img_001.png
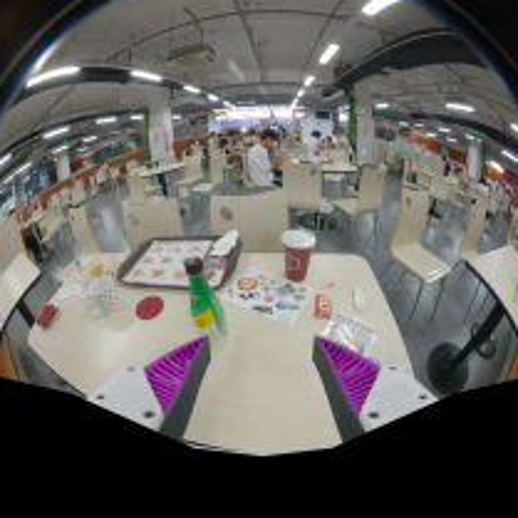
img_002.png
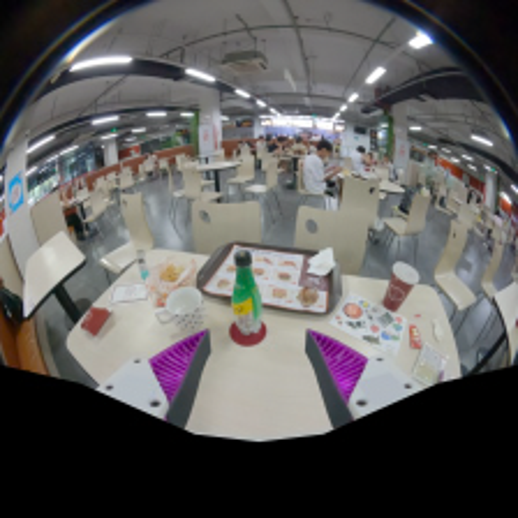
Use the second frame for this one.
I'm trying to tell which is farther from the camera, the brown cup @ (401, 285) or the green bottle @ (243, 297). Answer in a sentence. That would be the brown cup.
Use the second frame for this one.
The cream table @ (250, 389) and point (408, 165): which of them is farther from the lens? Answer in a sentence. Point (408, 165), it's more distant.
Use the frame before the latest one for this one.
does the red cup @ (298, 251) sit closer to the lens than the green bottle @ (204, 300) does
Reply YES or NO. NO
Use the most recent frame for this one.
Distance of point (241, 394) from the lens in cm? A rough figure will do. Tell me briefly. Maybe 33 cm.
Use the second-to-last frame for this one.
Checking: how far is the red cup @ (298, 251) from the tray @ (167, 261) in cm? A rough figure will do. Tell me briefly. Roughly 45 cm.
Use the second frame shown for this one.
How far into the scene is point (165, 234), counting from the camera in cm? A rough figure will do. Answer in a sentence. It's roughly 253 cm from the lens.
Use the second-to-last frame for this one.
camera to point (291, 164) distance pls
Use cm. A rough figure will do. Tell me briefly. 167 cm from the camera.
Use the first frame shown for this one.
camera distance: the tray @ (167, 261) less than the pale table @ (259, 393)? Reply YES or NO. NO
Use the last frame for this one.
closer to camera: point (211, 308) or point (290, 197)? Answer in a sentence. Point (211, 308) is nearer.
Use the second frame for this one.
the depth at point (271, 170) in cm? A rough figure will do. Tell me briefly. Looks like 247 cm.
